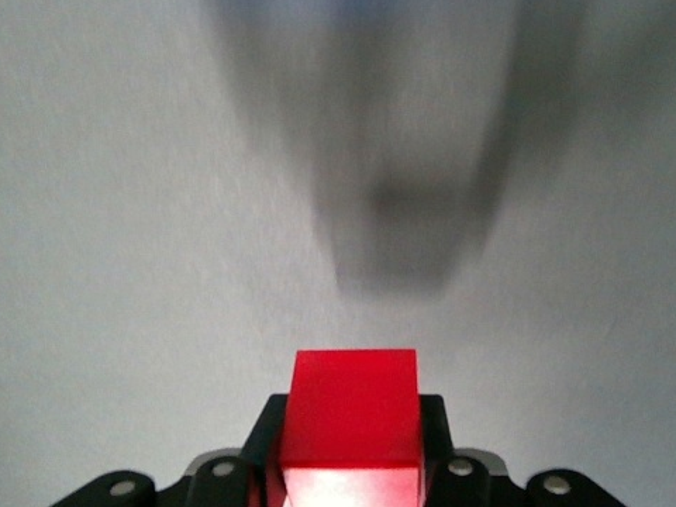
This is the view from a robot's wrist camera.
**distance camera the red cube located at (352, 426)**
I'd say 14.1 cm.

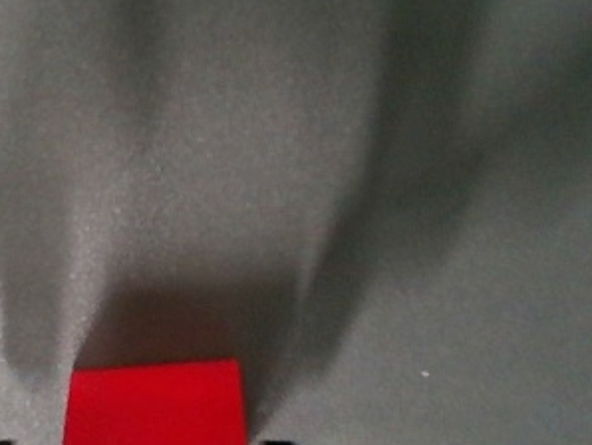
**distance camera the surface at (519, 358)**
I'd say 16.7 cm.

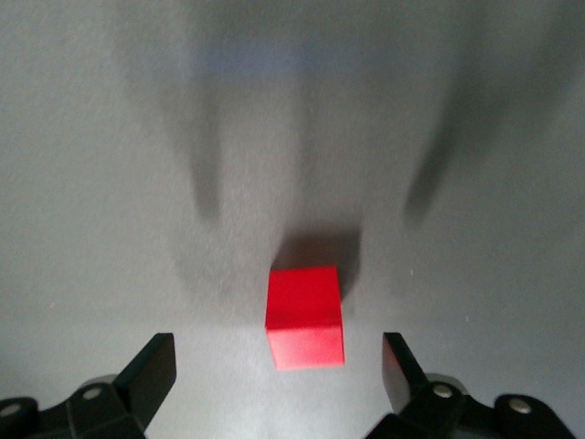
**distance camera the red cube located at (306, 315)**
I'd say 16.3 cm.

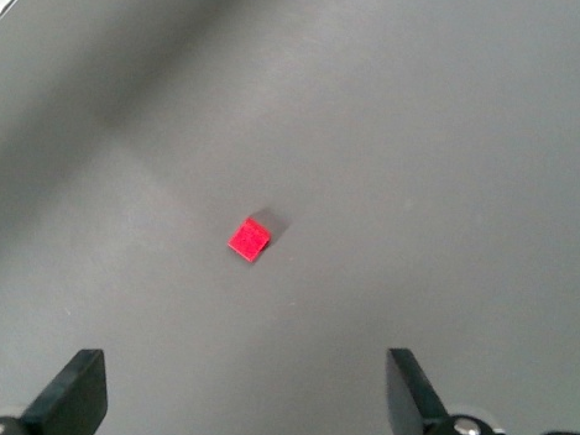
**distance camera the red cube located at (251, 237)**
I'd say 58.8 cm.

